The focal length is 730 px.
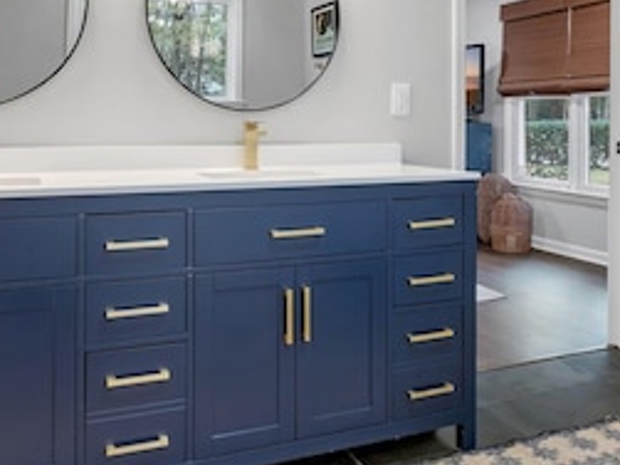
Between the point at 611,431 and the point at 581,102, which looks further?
the point at 581,102

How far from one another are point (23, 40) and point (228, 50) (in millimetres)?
669

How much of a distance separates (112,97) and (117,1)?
326mm

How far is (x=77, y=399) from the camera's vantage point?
2.06m

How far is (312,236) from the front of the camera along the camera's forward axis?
2241 mm

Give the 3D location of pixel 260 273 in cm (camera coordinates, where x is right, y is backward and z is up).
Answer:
(-14, -220, -11)

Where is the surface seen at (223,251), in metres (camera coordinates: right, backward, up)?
(-0.24, -2.15, -0.04)

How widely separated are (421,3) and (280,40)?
2.04 feet

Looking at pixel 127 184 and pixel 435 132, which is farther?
pixel 435 132

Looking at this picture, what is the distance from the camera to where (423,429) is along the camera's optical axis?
2445mm

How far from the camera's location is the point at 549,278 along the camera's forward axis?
16.9ft

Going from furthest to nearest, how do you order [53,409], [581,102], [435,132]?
[581,102], [435,132], [53,409]

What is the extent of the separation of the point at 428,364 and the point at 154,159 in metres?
1.15

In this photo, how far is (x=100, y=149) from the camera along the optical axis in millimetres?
2467

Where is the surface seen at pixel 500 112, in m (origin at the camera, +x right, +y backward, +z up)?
(1.81, -6.68, 1.14)

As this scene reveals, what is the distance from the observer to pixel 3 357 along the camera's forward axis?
6.49 ft

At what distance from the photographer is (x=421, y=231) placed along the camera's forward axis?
7.79 feet

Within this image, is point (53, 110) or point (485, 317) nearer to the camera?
point (53, 110)

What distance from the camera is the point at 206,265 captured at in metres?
2.14

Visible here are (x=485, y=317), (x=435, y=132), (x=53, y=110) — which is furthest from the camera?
(x=485, y=317)

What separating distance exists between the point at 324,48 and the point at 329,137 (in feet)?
1.12

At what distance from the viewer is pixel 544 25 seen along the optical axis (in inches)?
227

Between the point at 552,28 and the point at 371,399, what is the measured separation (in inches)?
171
